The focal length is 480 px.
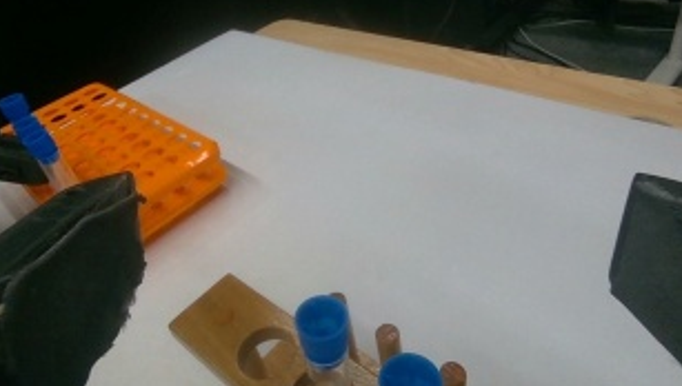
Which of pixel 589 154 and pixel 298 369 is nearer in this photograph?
pixel 298 369

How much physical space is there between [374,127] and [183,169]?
0.178 metres

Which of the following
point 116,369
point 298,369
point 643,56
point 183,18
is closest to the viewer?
point 298,369

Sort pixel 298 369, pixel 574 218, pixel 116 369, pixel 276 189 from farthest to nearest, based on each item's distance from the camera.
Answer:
1. pixel 276 189
2. pixel 574 218
3. pixel 116 369
4. pixel 298 369

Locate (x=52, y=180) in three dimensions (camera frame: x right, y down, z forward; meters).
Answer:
(-0.194, -0.008, 0.317)

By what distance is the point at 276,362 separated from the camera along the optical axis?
196 mm

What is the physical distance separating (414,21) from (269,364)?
5.204ft

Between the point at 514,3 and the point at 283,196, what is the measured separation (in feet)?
5.726

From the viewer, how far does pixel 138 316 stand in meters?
0.322

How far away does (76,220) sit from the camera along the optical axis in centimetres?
6.9

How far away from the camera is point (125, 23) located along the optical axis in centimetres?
113.3

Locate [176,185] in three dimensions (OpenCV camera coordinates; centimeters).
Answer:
(-12.4, -0.6, 36.0)

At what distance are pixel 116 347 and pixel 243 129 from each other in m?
0.242

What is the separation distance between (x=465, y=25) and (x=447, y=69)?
1202mm

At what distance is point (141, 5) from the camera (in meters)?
1.158

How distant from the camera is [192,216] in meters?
0.391

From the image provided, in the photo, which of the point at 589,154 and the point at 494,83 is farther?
the point at 494,83

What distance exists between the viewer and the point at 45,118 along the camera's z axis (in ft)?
1.557

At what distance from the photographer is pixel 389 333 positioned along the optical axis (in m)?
0.199

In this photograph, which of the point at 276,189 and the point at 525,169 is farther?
the point at 276,189

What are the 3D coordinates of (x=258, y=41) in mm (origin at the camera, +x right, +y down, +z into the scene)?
(-115, -212, 656)

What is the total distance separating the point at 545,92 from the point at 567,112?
0.071 meters

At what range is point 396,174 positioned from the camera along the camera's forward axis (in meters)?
0.390
